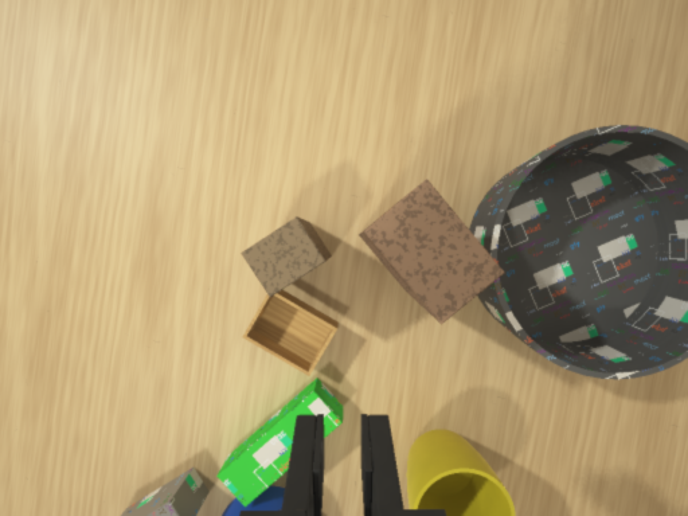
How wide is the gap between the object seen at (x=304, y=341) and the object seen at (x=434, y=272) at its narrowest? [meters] about 0.065 meters
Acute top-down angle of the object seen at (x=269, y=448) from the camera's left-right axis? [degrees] about 42 degrees
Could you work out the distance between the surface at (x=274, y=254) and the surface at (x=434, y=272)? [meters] about 0.112 meters
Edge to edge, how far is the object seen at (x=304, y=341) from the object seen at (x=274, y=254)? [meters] about 0.008 meters
